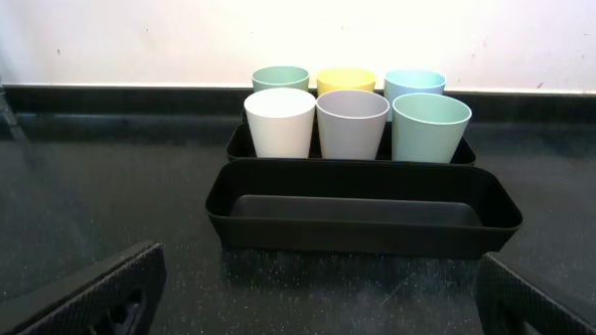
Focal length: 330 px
40 centimetres forward along the gripper axis — would that still leave it short of the black trough at x=360, y=211? (yes/no) no
Suppose you drive the end effector forward by 60 centimetres. Would you still come up short of the black tray at x=240, y=146? (yes/no) no
Tell me whether the black trough at x=360, y=211 sits left of the fingers. (yes/no) no
In this wrist-cam shot, is the black tray at x=240, y=146 right of the fingers? (yes/no) no
